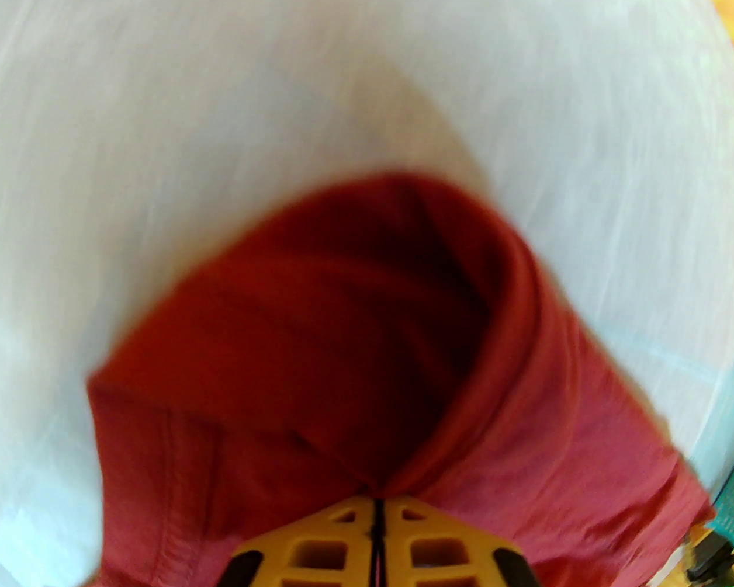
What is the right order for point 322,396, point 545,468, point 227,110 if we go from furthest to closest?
point 545,468
point 322,396
point 227,110

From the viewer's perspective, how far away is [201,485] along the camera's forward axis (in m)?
0.08

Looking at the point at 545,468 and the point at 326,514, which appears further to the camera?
the point at 545,468

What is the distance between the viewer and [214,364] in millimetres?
71

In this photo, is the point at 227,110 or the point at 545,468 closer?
the point at 227,110

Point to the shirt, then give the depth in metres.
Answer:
(344, 344), 0.080 metres

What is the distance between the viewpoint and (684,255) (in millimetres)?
123

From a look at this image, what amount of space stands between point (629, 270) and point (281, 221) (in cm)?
11.0

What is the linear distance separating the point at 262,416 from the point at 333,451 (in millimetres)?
19

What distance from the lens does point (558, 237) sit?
0.09 m

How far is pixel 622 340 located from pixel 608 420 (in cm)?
3.0

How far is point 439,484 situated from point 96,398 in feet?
0.28

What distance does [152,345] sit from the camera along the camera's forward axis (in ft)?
0.22

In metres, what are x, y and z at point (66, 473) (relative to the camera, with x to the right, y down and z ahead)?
(-0.072, 0.042, 0.063)

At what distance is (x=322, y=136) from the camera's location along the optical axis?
0.07 metres

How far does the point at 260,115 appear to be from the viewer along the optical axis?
6.3 cm

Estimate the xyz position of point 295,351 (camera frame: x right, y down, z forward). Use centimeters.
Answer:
(-1.4, 1.1, 7.7)

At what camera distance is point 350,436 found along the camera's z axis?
84 mm
